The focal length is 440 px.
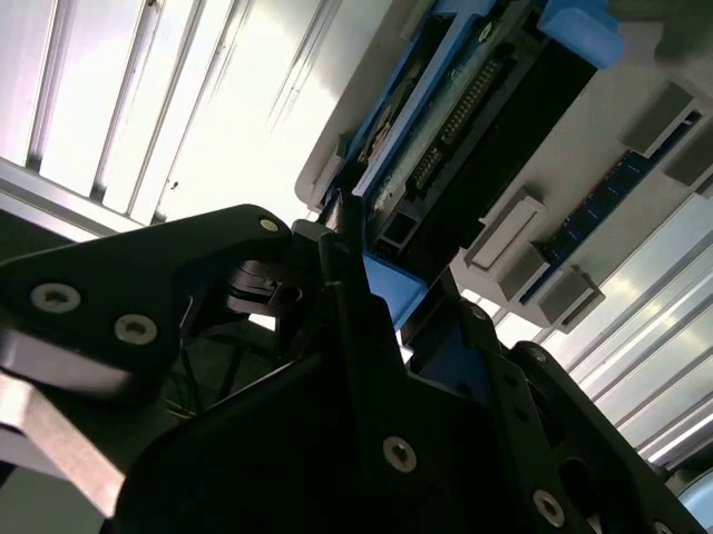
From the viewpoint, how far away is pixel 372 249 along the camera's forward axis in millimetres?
124

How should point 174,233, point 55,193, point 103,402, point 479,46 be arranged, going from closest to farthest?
point 103,402 < point 174,233 < point 479,46 < point 55,193

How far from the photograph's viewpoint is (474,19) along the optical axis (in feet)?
0.408

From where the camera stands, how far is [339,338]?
82 mm

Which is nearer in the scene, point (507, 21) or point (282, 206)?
point (507, 21)

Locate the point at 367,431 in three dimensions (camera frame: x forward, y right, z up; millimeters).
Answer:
(65, 2, -24)

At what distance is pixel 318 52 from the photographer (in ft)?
0.783

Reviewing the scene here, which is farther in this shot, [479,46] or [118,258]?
[479,46]

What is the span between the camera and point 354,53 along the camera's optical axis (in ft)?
0.779

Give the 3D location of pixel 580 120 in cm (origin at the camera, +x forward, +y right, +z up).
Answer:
(24.5, 12.6, 8.1)

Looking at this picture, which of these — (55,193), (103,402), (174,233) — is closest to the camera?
(103,402)

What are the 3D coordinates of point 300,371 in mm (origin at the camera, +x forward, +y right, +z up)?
(81, -10, -19)

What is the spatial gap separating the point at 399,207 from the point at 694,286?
11.57 inches

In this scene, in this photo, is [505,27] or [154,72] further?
[154,72]

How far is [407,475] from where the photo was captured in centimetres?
6.1

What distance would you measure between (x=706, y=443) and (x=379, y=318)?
441mm

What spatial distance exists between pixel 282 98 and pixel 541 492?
0.235 metres

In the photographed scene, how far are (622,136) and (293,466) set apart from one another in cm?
26.6

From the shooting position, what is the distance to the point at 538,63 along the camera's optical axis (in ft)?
0.333

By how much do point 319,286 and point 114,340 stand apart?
0.179 ft

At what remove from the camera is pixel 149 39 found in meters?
0.237

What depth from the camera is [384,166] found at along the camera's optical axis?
14.6 centimetres

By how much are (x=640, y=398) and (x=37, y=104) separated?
0.479 m
